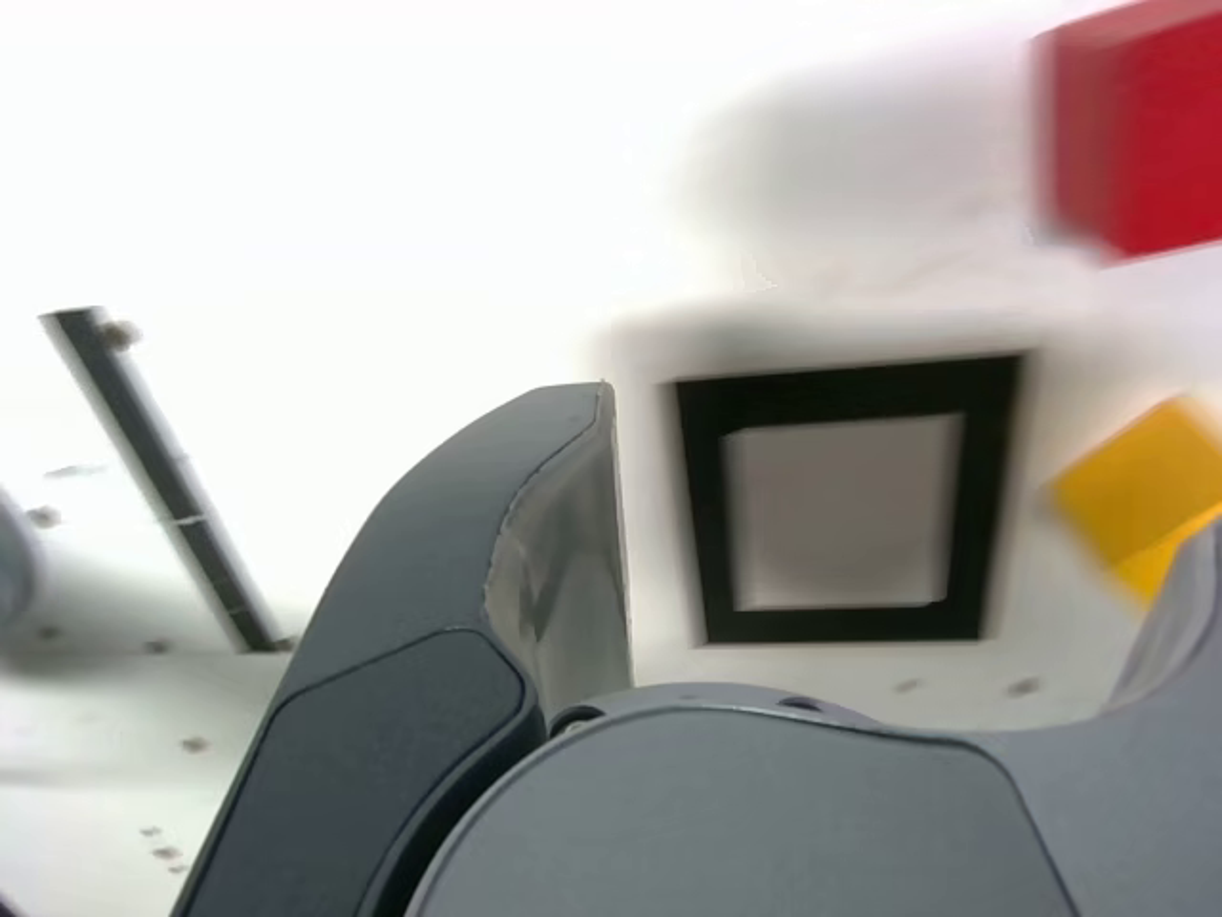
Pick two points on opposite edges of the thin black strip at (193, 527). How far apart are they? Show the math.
Physical span: about 14.6 cm
Edge pixels: (67, 309), (264, 650)
Span in the image = sqrt((264 - 67)^2 + (650 - 309)^2) = 394 px
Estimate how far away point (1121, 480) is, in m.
0.195
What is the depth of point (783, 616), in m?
0.254
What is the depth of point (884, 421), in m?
0.209
